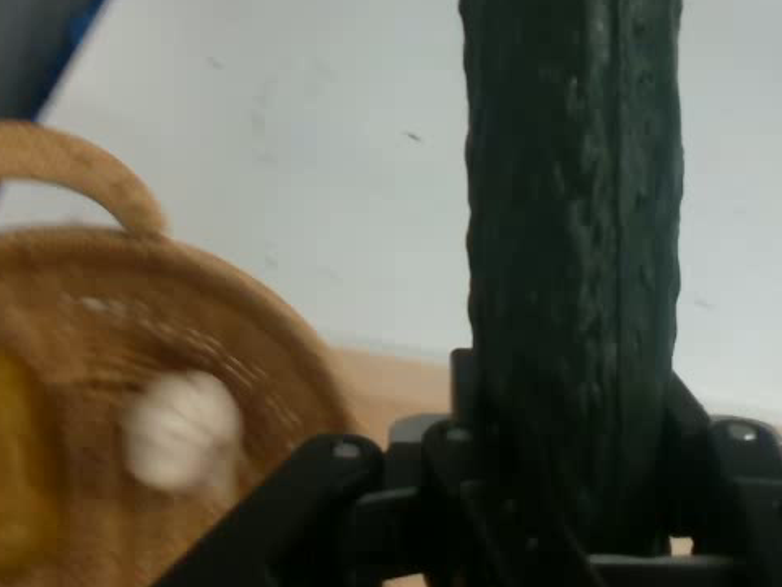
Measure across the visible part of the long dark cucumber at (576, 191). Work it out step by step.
True size ≈ 2.9 cm
Opposite edges: (470, 196), (682, 187)
Size in the image = sqrt((682 - 470)^2 + (196 - 187)^2) = 212 px
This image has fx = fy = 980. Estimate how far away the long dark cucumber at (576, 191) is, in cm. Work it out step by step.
Depth = focal length * true size / size in the image = 980 * 2.9 / 212 = 13.4 cm
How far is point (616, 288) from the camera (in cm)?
13.2
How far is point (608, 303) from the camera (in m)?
0.132
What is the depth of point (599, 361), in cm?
13.3
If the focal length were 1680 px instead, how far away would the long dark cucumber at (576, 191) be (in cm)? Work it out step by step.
Depth = focal length * true size / size in the image = 1680 * 2.9 / 212 = 23.0 cm
